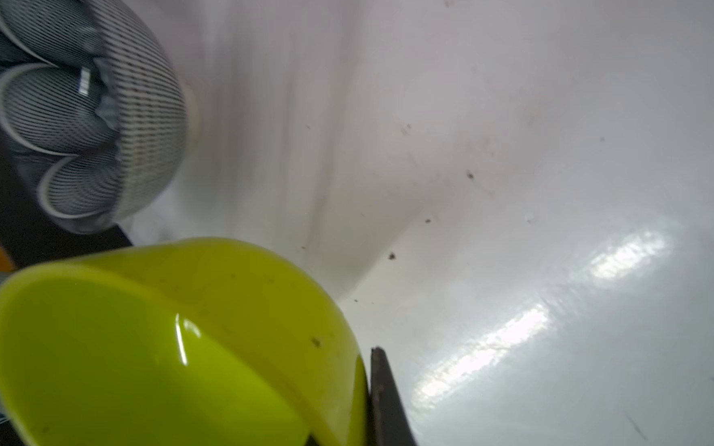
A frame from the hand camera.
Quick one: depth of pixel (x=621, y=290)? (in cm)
Around 10.3 cm.
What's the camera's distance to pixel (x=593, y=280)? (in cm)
Looks like 10.5 cm.
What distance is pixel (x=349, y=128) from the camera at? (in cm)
It's about 12.9 cm away.
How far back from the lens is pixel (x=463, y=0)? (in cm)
9.9 cm or so.
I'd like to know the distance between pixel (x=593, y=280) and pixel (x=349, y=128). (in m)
approx 0.116 m
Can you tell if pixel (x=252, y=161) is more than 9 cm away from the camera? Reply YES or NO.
YES
